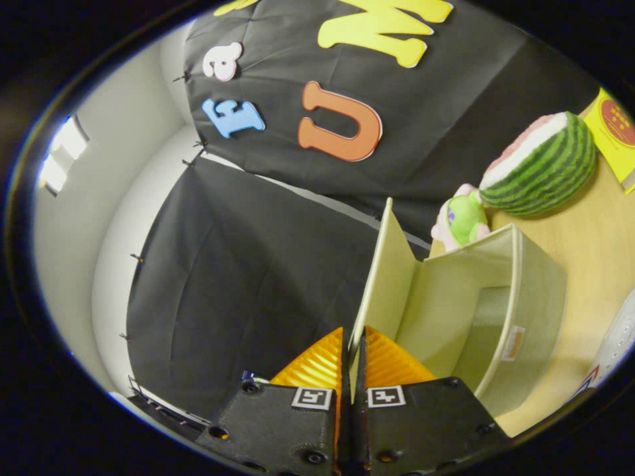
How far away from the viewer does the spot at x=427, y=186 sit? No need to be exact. 634 mm.
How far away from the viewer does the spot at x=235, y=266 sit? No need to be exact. 1020 mm.
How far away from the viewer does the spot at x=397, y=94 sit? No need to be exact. 400 mm.
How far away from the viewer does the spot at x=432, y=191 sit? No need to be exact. 643 mm.
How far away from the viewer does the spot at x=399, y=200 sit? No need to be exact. 769 mm.
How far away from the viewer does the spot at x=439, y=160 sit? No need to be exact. 524 mm.
